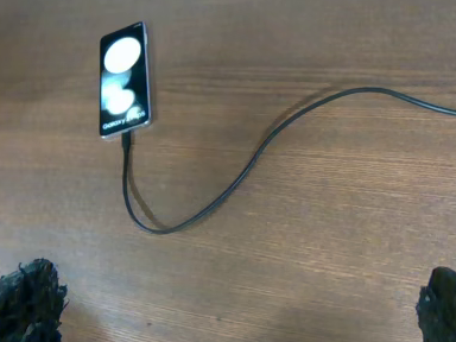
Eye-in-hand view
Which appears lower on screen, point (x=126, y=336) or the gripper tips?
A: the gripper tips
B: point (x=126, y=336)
B
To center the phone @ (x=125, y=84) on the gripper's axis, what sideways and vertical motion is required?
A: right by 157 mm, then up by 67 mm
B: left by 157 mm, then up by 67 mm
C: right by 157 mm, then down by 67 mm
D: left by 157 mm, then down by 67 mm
D
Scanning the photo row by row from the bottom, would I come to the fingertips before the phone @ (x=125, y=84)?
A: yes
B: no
A
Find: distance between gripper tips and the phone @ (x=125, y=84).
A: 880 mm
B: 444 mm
B
